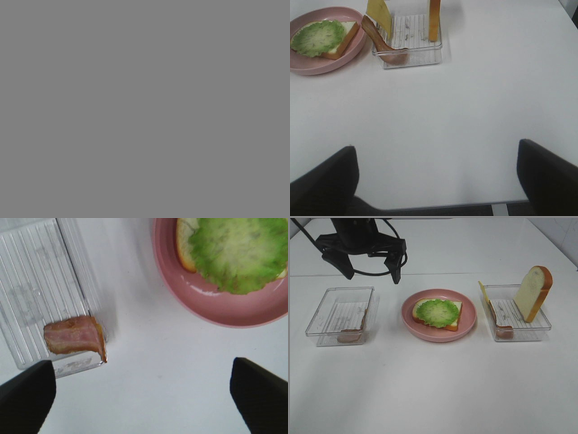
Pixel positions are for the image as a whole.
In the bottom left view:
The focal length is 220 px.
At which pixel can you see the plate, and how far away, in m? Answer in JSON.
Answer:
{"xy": [225, 314], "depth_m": 0.281}

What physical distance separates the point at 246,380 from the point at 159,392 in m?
0.21

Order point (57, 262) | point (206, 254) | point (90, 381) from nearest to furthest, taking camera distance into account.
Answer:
1. point (206, 254)
2. point (57, 262)
3. point (90, 381)

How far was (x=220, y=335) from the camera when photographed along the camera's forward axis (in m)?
0.30

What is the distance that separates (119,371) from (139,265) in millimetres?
141

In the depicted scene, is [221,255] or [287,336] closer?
[221,255]

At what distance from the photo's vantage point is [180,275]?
0.27m

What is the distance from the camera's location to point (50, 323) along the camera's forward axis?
0.929ft

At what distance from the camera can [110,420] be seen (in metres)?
0.31

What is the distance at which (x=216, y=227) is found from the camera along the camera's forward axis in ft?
0.82

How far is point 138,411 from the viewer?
12.09 inches

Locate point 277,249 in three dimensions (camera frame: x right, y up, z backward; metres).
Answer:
(0.154, 0.077, -0.257)

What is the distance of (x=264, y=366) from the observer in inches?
12.11

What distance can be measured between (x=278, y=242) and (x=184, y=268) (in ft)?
0.36

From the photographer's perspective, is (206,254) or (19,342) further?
(19,342)

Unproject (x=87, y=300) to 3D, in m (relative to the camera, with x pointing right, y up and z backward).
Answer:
(-0.071, 0.020, -0.282)

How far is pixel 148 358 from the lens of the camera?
0.30m

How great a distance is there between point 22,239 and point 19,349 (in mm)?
137

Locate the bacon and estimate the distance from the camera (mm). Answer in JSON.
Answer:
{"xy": [74, 336], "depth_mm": 281}
